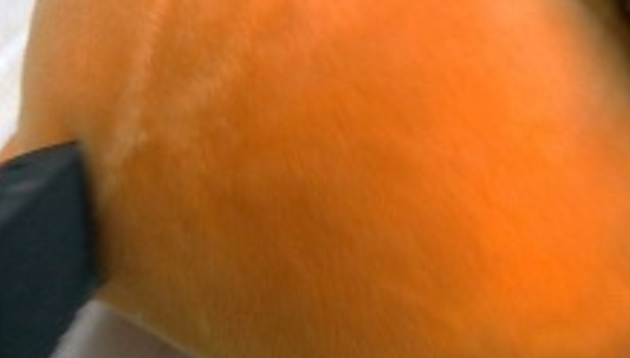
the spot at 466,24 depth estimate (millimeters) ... 67
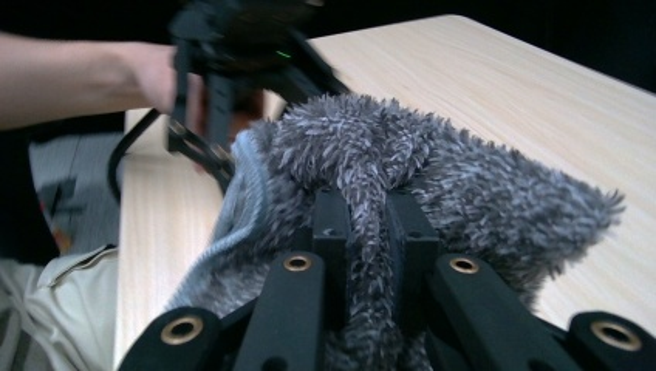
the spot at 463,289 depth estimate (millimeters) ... 61
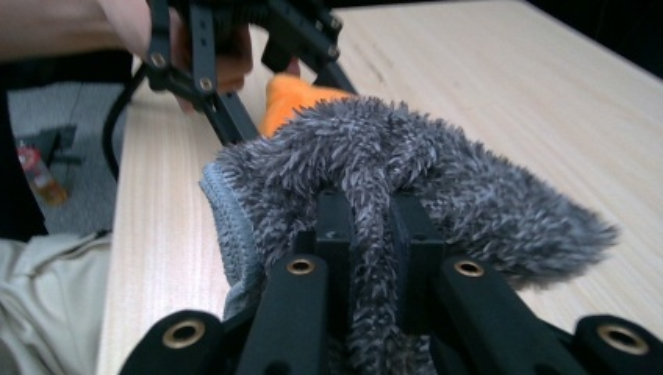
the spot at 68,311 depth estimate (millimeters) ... 276
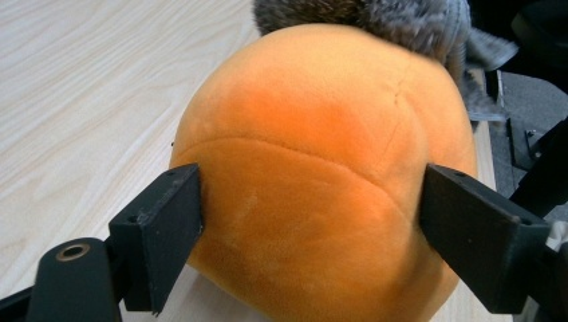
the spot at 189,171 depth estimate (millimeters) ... 87
